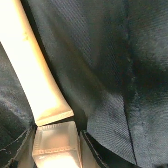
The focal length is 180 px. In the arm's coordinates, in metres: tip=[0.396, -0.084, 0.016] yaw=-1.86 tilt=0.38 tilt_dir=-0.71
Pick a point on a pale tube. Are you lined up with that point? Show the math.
Pale tube: pixel (26, 56)
Going straight down, the gripper lands at: (58, 133)
Gap right in the picture: about -0.020 m
Gap up in the picture: about 0.063 m
Picture right, in the arm's axes = (cos(yaw), sin(yaw)) = (cos(-1.86), sin(-1.86)) = (-0.285, -0.958)
Picture up, in the arm's axes = (-sin(yaw), cos(yaw)) = (0.958, -0.285)
Move = gap right * picture right + gap up * picture up = -0.020 * (-0.285, -0.958) + 0.063 * (0.958, -0.285) = (0.066, 0.001) m
Target = tip + move = (0.396, -0.084) + (0.066, 0.001) = (0.462, -0.083) m
Distance to move = sqrt(0.066^2 + 0.001^2) = 0.066 m
Lined up (within 0.02 m)? 0.066 >= 0.02, so no
